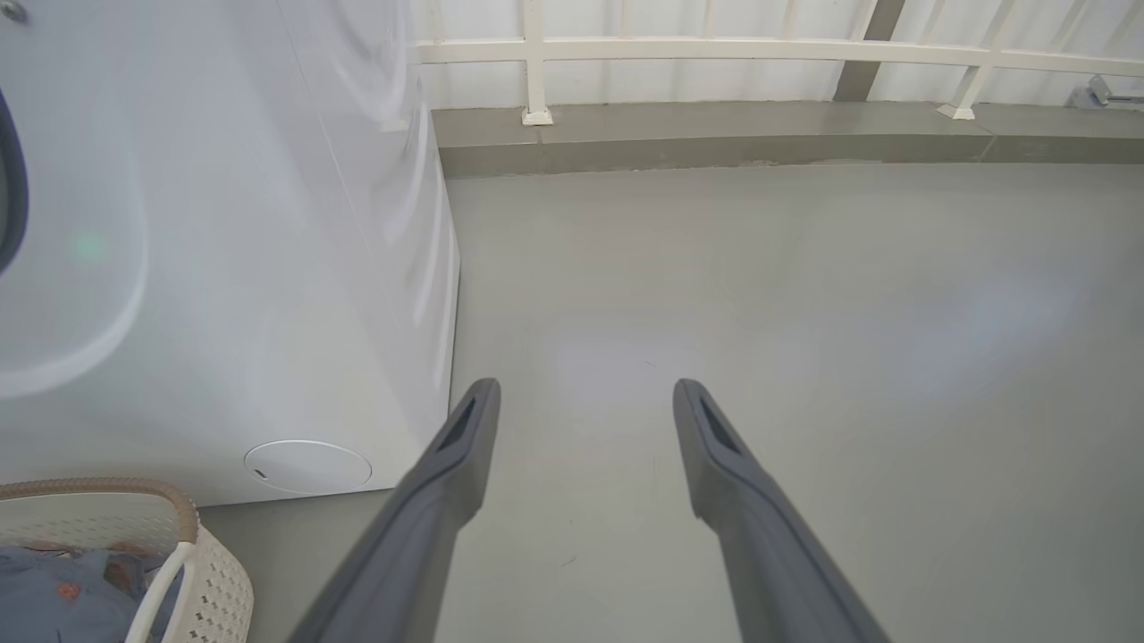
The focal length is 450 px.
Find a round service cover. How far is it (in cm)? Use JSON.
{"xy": [307, 464], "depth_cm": 38.5}
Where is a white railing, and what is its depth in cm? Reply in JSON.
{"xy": [714, 49], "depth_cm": 93.5}
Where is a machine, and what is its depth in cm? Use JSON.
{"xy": [223, 268], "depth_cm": 23.8}
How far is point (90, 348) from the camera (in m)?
0.277
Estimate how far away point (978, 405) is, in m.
0.531
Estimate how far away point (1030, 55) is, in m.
0.958
